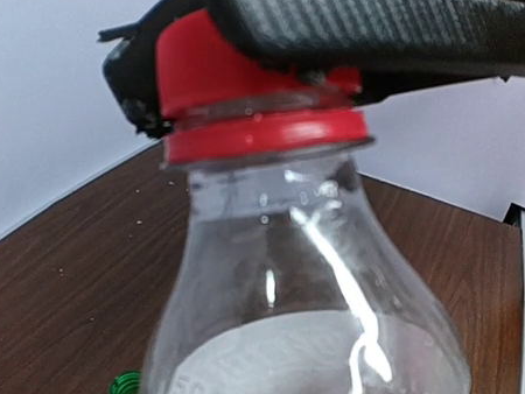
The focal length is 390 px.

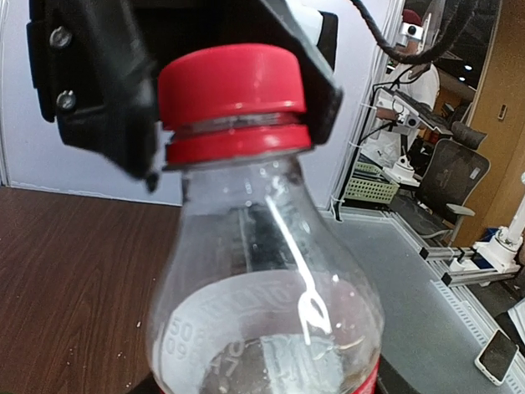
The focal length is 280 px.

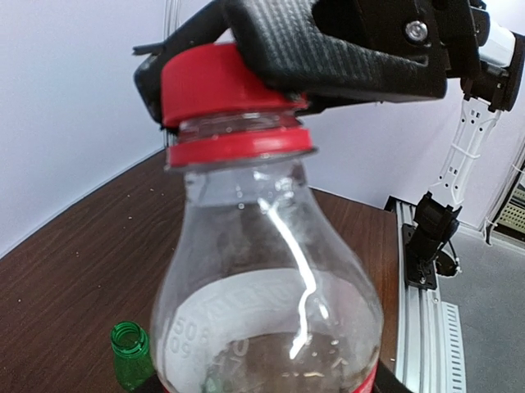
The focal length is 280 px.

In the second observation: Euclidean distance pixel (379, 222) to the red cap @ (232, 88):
86.9 cm
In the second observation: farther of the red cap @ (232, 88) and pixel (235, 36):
pixel (235, 36)
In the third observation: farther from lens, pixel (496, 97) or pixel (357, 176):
pixel (357, 176)
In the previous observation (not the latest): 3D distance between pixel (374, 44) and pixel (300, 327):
76.4 cm
